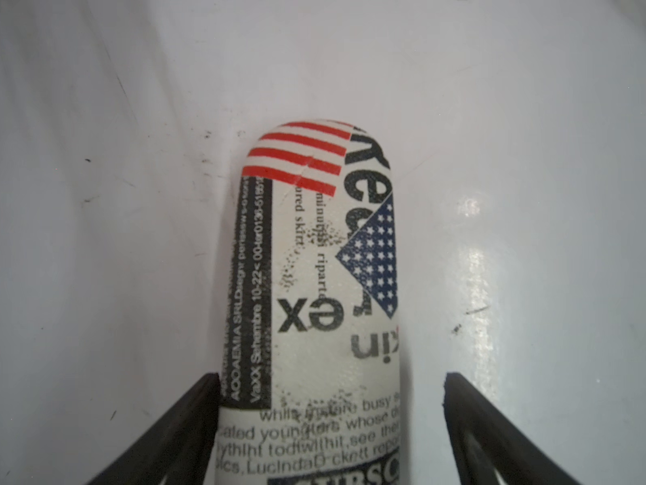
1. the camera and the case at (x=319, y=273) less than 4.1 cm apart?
no
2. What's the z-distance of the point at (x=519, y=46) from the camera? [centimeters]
~13.4 cm
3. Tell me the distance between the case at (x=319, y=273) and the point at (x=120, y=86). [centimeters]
~14.5 cm
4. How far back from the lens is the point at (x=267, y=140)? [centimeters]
~10.4 cm
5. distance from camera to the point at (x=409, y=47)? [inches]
~5.4 in
